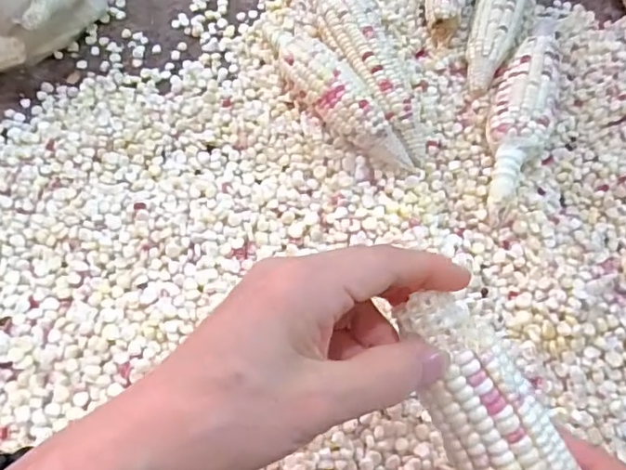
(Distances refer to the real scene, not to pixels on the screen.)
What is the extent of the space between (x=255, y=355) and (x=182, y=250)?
26.9cm

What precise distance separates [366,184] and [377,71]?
9.6cm

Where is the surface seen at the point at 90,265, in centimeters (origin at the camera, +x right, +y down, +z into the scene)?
(-17.0, 2.3, 42.9)

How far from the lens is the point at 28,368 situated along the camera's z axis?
387 mm

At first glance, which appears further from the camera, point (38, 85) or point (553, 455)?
point (38, 85)

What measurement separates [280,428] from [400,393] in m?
0.043

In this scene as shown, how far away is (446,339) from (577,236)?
0.946ft

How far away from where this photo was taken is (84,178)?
473 mm

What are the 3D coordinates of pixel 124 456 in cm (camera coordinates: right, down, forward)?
(-5.7, 6.8, 17.1)

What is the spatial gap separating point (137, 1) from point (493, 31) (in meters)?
0.363

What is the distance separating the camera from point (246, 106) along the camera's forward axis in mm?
502

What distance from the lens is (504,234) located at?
43.7cm

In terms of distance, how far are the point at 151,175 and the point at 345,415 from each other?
350mm

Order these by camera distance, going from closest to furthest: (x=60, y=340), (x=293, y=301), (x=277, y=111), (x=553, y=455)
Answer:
(x=293, y=301) < (x=553, y=455) < (x=60, y=340) < (x=277, y=111)

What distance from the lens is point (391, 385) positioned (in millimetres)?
190

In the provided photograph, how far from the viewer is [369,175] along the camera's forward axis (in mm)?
456

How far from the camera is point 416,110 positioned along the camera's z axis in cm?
48.6

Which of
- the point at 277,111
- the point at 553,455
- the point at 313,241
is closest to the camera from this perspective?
the point at 553,455

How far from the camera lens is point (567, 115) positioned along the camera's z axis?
503mm

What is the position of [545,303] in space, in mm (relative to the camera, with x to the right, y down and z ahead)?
(168, 49, 404)

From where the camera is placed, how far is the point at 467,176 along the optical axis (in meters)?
0.469

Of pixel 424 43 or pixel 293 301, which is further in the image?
pixel 424 43
